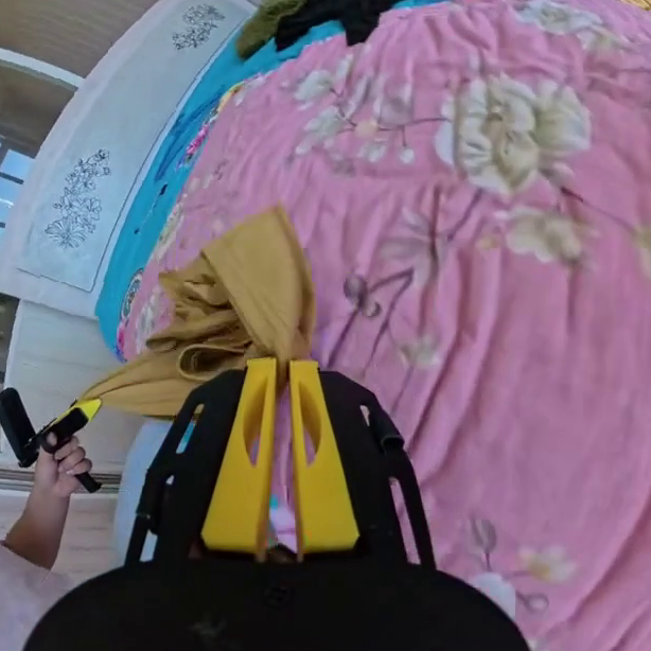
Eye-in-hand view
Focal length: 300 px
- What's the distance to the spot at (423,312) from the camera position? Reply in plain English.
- The spot at (423,312) lies at roughly 21.2 centimetres from the camera.
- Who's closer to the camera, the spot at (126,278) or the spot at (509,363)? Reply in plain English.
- Measured from the camera, the closer of the spot at (126,278) and the spot at (509,363) is the spot at (509,363).
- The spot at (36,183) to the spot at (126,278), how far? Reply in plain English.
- The 3D distance between the spot at (36,183) and the spot at (126,278) comes to 55.9 centimetres.
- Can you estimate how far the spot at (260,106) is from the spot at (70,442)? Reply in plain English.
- The vector from the spot at (70,442) to the spot at (260,106) has a length of 65.7 centimetres.
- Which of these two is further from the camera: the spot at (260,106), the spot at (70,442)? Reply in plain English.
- Between the spot at (260,106) and the spot at (70,442), the more distant from the lens is the spot at (260,106).
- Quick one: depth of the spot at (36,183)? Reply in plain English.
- The camera sees the spot at (36,183) at a depth of 66.2 centimetres.
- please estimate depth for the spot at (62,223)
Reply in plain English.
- The spot at (62,223) appears at a camera distance of 75.6 centimetres.
